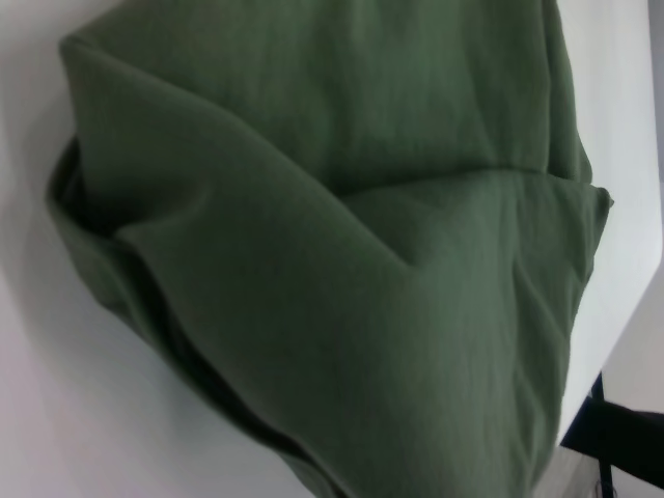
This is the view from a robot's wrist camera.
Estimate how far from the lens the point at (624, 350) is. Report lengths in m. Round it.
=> 2.75 meters
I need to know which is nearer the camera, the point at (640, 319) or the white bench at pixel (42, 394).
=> The white bench at pixel (42, 394)
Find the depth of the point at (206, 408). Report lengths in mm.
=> 172 millimeters
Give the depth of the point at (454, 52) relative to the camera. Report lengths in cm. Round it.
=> 25 centimeters
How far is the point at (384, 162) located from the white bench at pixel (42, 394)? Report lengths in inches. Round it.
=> 5 inches
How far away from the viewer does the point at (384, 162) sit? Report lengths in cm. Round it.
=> 22 centimeters
